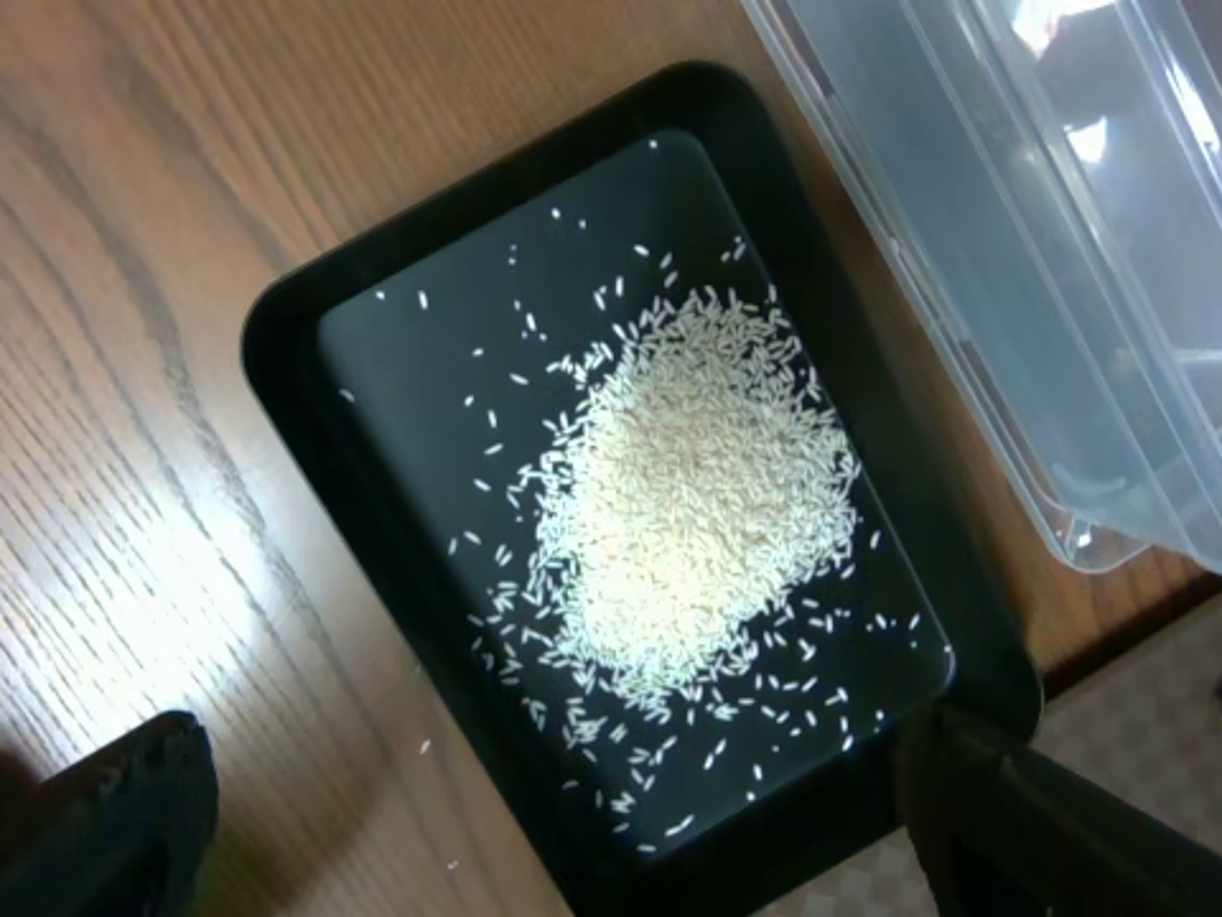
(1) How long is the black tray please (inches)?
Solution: 11.4 inches
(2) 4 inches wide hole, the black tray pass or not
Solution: No
